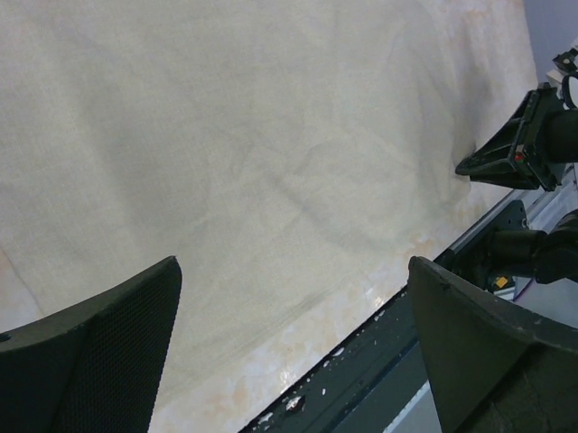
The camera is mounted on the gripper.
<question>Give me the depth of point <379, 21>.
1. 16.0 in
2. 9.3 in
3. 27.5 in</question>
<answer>1. 16.0 in</answer>
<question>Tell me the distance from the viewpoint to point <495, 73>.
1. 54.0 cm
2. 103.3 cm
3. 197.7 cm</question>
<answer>1. 54.0 cm</answer>
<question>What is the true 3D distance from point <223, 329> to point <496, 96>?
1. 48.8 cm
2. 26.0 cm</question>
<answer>1. 48.8 cm</answer>
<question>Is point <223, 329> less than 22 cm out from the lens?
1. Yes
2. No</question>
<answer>2. No</answer>
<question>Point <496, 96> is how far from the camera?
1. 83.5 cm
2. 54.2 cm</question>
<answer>2. 54.2 cm</answer>
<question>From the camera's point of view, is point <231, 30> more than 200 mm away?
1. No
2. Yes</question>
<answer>2. Yes</answer>
